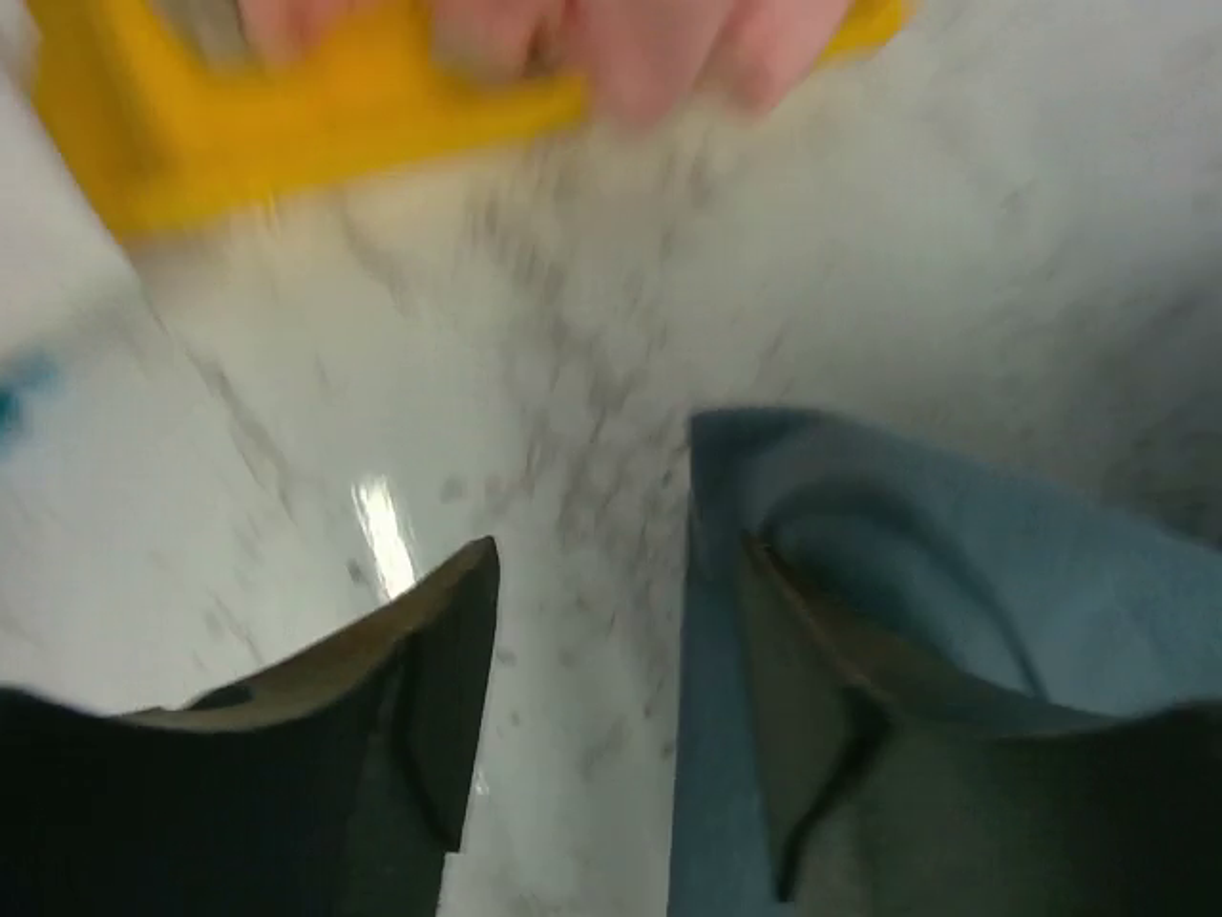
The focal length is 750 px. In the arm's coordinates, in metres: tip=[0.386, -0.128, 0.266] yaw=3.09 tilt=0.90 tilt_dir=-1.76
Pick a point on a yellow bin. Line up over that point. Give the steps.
Yellow bin: at (172, 142)
Spot straight below the gripper: (542, 502)
Error right in the picture ≈ -0.169 m
Error up in the picture ≈ 0.168 m
Picture right, in the arm's axes = (cos(yaw), sin(yaw)) = (cos(3.09), sin(3.09)) = (-0.999, 0.052)
Picture up, in the arm's axes = (-sin(yaw), cos(yaw)) = (-0.052, -0.999)
Move = error right × picture right + error up × picture up = -0.169 × (-0.999, 0.052) + 0.168 × (-0.052, -0.999) = (0.160, -0.177) m
New position = tip + move = (0.386, -0.128) + (0.160, -0.177) = (0.546, -0.305) m
Distance to move = √(0.160² + (-0.177)²) = 0.239 m
Lined up already (within 0.02 m)? 0.239 ≥ 0.02, so no
